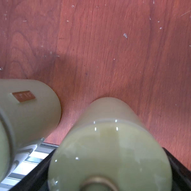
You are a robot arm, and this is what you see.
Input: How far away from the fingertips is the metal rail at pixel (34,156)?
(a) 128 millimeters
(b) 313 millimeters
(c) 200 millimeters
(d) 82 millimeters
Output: (a) 128 millimeters
